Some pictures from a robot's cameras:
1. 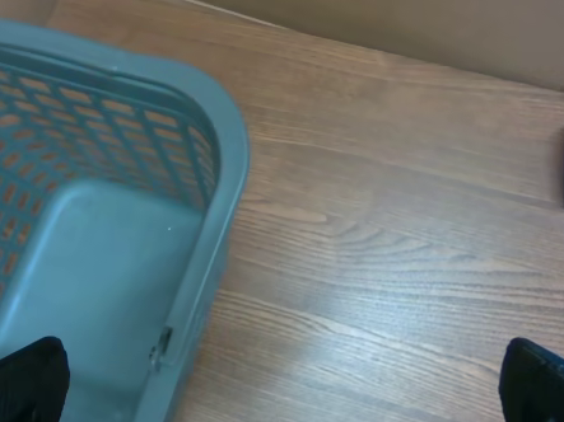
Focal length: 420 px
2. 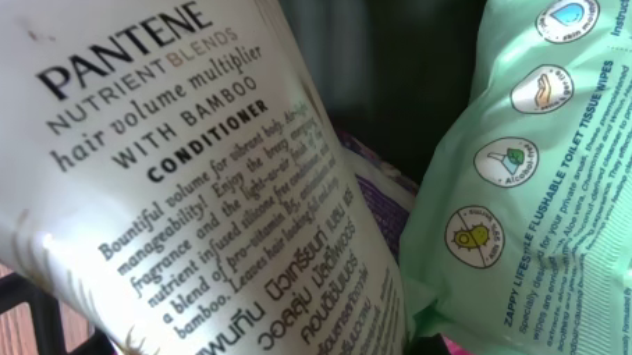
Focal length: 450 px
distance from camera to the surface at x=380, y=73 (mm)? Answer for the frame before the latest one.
577 mm.

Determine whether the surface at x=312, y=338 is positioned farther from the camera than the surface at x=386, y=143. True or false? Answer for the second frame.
False.

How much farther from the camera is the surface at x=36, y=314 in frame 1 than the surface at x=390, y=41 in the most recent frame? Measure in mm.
309 mm.

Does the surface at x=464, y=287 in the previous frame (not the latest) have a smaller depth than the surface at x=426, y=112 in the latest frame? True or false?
False.

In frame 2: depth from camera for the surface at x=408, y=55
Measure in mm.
174 mm.

